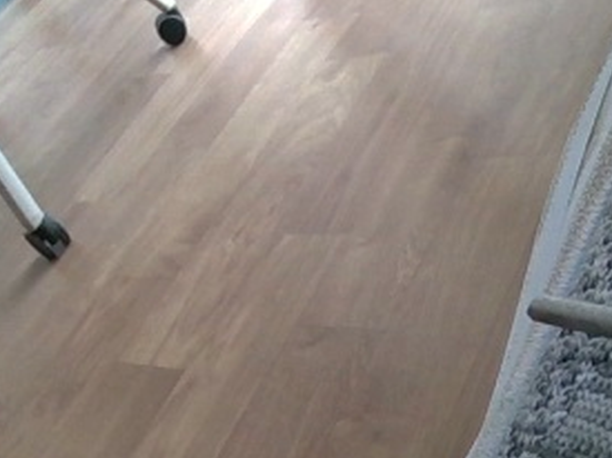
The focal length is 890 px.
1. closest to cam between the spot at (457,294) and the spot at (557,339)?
Of the spot at (457,294) and the spot at (557,339), nearest the camera position is the spot at (557,339).
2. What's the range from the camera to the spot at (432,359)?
The distance from the camera to the spot at (432,359) is 795 mm.
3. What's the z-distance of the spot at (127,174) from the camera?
The estimated depth of the spot at (127,174) from the camera is 1405 mm.
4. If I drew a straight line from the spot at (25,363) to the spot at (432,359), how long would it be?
The real-world distance between the spot at (25,363) and the spot at (432,359) is approximately 578 mm.
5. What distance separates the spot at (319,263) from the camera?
The scene depth at the spot at (319,263) is 990 mm.
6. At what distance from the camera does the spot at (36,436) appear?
The spot at (36,436) has a depth from the camera of 1000 mm.
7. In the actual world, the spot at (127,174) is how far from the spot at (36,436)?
Going straight from the spot at (127,174) to the spot at (36,436) covers 514 mm.
